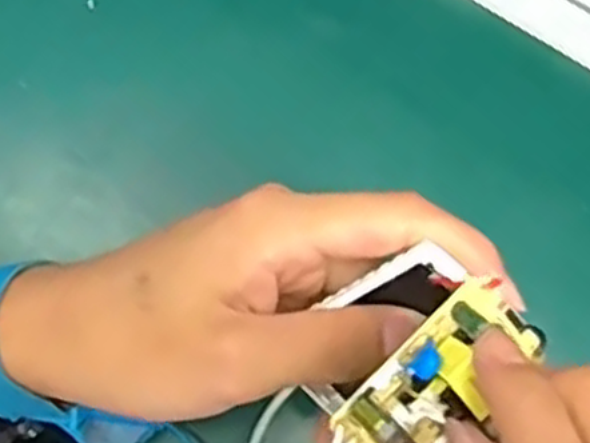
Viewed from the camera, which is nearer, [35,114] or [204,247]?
[204,247]

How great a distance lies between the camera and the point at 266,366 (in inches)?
10.04

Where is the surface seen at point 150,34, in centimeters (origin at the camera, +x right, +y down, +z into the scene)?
(-6.2, -8.0, 39.9)

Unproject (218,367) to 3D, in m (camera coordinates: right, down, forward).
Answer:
(-0.021, 0.039, 0.255)

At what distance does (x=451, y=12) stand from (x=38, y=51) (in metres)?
0.175

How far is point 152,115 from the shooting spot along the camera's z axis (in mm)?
400

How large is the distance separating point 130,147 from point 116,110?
0.017 meters

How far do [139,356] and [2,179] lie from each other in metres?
0.166

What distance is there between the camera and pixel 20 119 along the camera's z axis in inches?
15.48

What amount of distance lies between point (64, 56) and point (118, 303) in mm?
170

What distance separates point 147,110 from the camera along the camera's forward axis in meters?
0.400

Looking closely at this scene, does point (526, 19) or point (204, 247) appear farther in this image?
point (526, 19)

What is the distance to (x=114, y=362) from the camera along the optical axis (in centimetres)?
25.6

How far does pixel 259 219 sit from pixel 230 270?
0.016 metres

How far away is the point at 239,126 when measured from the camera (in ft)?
1.320

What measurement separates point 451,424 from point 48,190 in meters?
0.220

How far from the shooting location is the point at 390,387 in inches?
9.23

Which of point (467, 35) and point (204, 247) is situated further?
point (467, 35)

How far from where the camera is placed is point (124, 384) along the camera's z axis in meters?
0.256

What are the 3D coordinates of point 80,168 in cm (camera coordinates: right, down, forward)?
(-9.0, -2.2, 39.6)

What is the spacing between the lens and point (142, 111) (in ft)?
1.313
